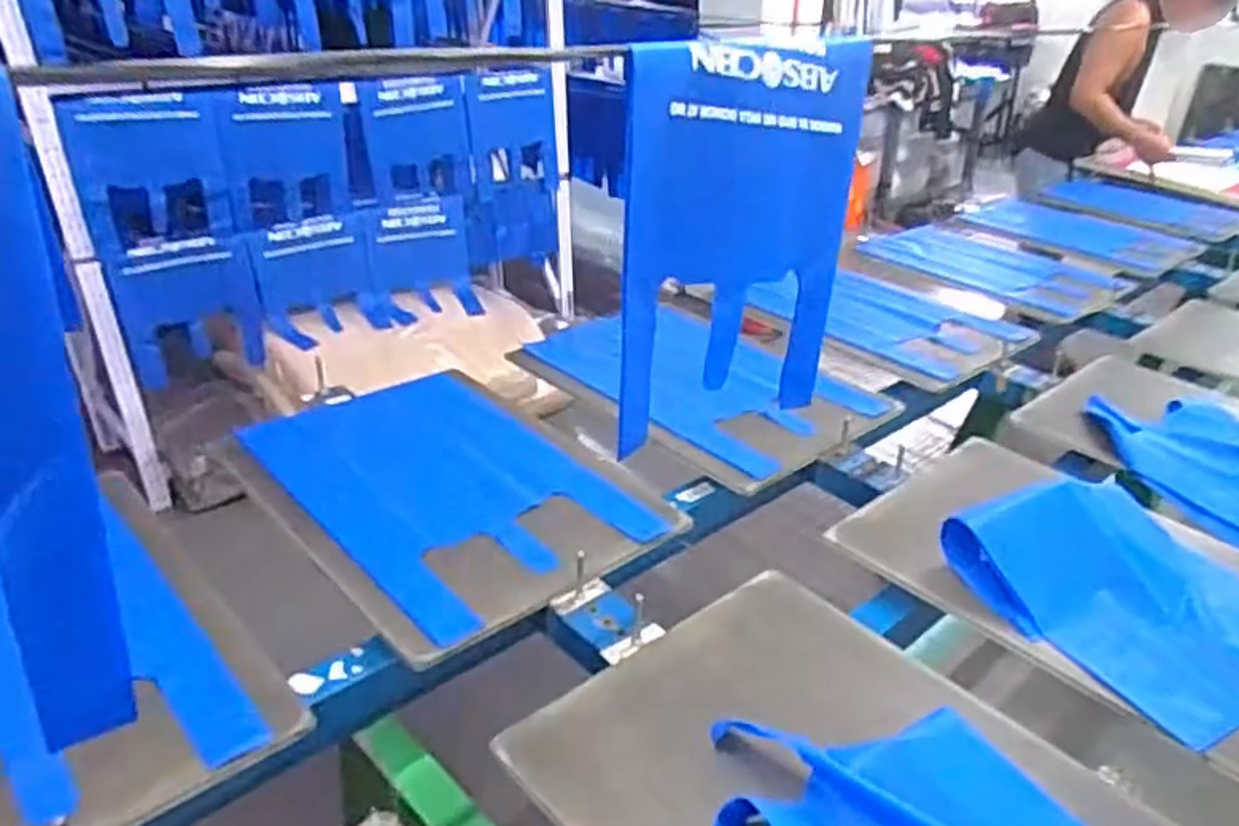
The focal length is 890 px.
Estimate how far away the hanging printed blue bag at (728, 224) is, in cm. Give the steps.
Endpoints: (642, 43), (632, 454)
Physical span: about 42.4 cm
Span in the image = sqrt((642 - 632)^2 + (454 - 43)^2) = 411 px
Distance from the camera = focal length * physical span / span in the image = 890 * 42.4 / 411 = 91.8 cm
